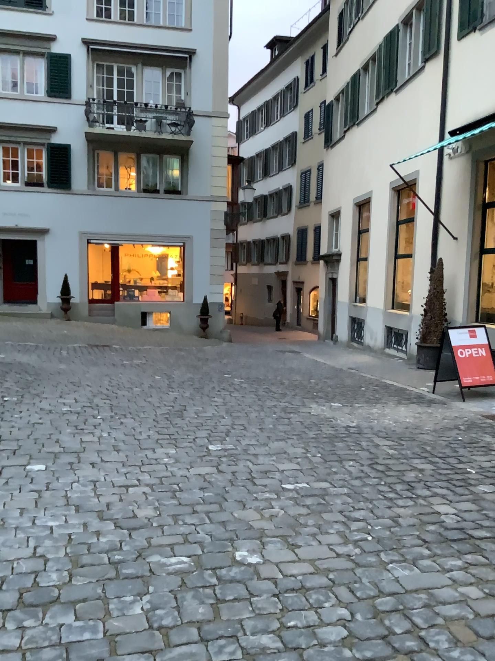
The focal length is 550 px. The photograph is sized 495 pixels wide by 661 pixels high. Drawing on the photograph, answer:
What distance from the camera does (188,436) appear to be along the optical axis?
15.4ft

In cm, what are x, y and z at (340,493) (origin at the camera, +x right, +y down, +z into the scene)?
(61, 110, 356)

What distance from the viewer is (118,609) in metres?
2.15

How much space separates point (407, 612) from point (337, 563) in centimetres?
43

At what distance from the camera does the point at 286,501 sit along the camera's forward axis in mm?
3379

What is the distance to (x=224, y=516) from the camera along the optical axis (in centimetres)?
309

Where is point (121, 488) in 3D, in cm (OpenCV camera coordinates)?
(-78, 102, 340)

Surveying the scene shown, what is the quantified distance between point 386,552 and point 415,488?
3.43 ft

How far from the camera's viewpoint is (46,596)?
221 centimetres

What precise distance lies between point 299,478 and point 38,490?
5.56 feet

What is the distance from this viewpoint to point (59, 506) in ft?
10.1

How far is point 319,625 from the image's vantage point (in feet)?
7.02

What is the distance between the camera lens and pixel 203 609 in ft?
7.15

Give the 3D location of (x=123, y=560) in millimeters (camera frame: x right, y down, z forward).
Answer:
(-563, 1085, 2521)

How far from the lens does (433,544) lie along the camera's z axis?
113 inches
